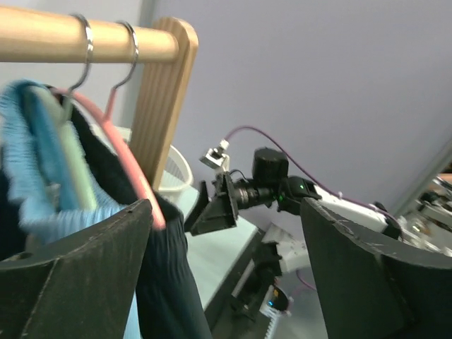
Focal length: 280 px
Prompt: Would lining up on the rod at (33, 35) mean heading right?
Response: No.

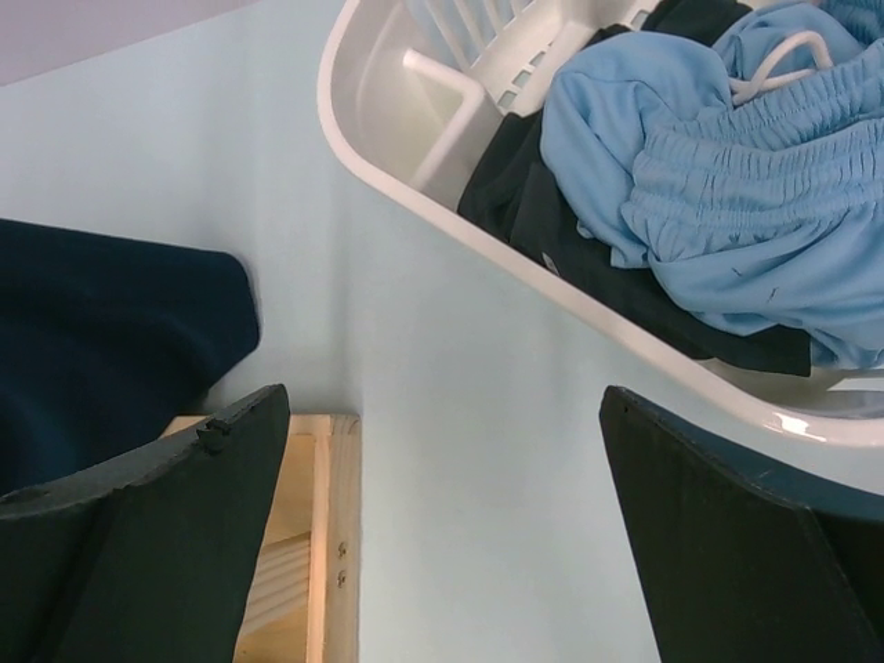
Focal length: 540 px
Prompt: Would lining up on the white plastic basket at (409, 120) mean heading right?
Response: No.

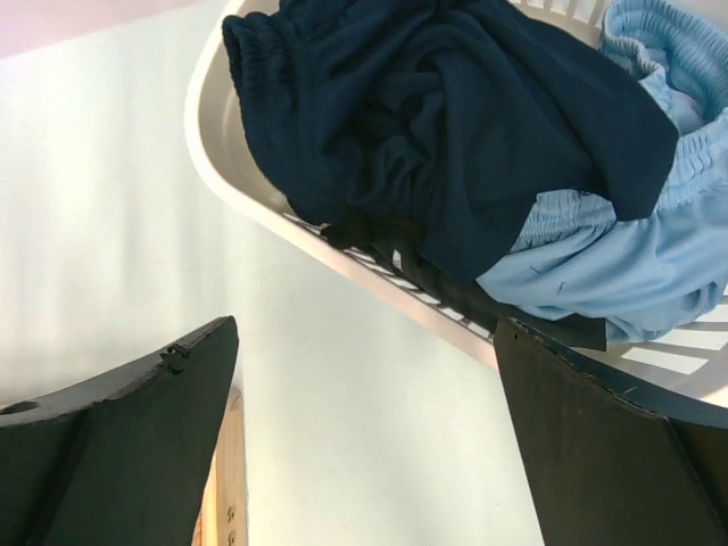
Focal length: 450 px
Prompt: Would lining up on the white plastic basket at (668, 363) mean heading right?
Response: Yes.

